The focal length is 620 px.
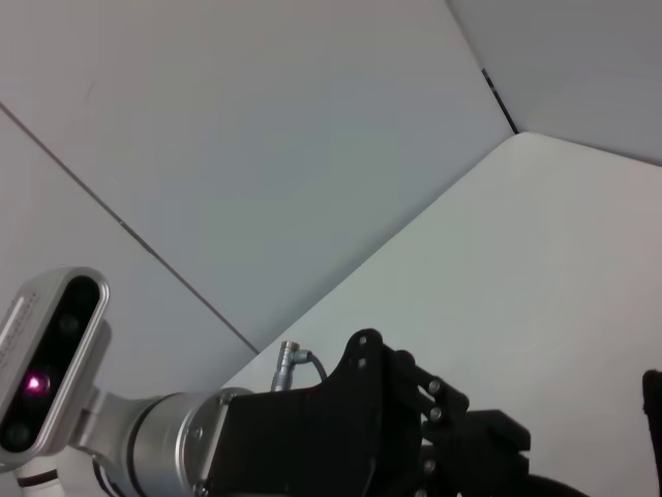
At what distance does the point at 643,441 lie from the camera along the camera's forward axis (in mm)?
396

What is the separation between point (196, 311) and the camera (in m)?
0.698

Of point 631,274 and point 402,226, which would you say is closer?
point 631,274

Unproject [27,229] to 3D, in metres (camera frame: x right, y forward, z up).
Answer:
(-0.297, 0.605, 0.020)

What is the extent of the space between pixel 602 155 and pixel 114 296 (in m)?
0.514

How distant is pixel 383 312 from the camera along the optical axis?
641 millimetres

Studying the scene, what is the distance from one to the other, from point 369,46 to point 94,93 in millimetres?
278

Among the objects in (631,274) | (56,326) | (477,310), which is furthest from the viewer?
(477,310)

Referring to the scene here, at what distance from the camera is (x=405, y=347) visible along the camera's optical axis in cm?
58.6

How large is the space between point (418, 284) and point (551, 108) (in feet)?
0.758

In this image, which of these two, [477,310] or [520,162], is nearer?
[477,310]

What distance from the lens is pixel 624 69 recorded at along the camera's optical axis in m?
0.521

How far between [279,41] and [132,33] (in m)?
0.139

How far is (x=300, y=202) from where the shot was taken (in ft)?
2.280

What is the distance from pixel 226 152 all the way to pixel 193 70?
0.086 m

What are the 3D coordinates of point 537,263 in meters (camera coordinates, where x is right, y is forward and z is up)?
(0.178, 0.561, -0.012)

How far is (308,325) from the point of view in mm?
699

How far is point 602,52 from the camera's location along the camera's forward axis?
529 mm

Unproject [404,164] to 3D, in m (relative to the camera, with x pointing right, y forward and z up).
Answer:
(0.077, 0.724, 0.099)

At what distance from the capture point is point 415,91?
0.697m

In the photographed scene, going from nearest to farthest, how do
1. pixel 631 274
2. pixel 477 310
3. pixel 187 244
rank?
pixel 631 274, pixel 477 310, pixel 187 244

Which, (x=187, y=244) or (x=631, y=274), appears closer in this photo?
(x=631, y=274)

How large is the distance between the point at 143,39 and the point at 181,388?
0.382 meters
